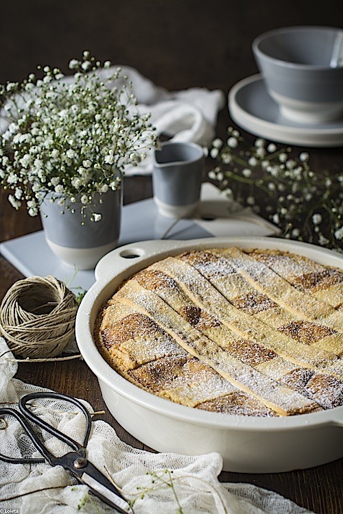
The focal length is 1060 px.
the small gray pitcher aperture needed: 5.7 cm.
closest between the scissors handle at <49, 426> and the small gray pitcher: The scissors handle.
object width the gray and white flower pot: 8.2 cm.
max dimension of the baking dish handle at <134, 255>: 10.6 cm.
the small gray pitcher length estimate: 8.6 cm.
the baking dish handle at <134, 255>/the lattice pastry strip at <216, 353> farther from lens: The baking dish handle.
